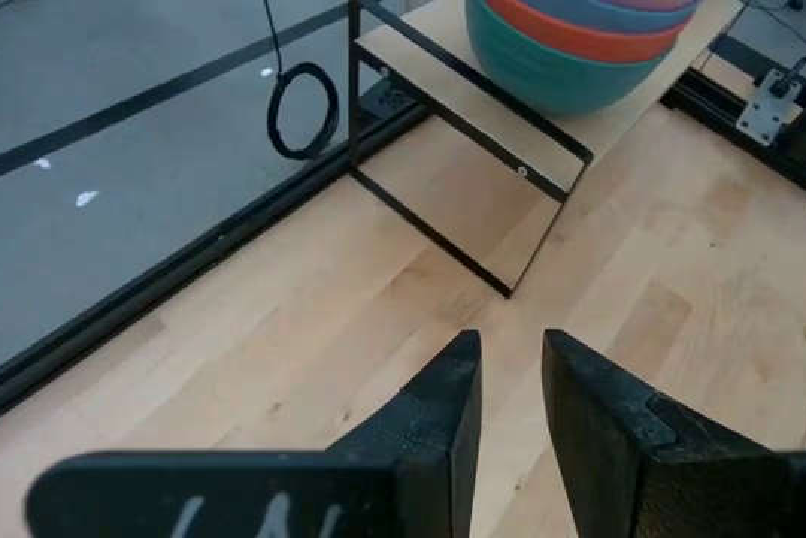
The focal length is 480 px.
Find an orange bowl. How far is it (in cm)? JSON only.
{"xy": [596, 45], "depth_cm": 27.6}
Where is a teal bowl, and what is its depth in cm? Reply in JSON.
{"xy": [566, 84], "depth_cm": 30.5}
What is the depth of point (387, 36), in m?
0.363
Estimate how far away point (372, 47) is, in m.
0.359
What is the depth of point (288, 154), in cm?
141.3
